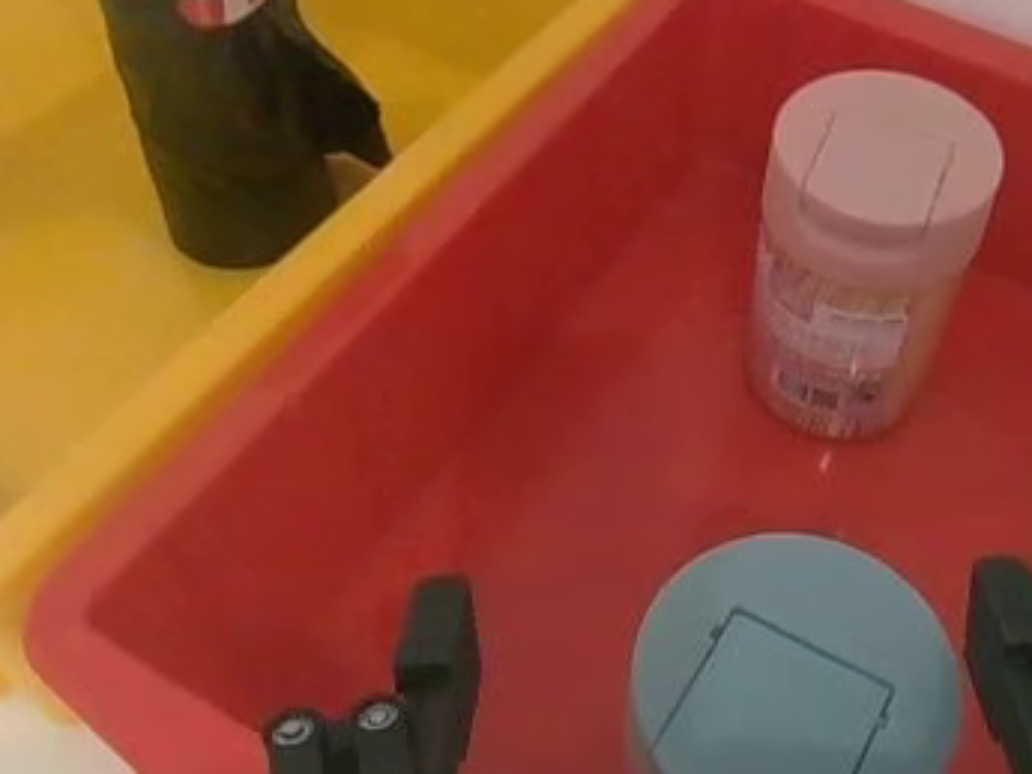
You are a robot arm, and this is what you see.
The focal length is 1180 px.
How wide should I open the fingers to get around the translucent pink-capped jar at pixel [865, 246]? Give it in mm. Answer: 46 mm
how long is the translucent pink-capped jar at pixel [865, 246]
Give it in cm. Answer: 9 cm
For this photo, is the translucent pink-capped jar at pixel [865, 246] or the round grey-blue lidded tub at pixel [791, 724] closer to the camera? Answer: the round grey-blue lidded tub
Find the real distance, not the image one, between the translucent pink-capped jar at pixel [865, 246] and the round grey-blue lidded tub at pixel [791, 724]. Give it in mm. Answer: 109 mm
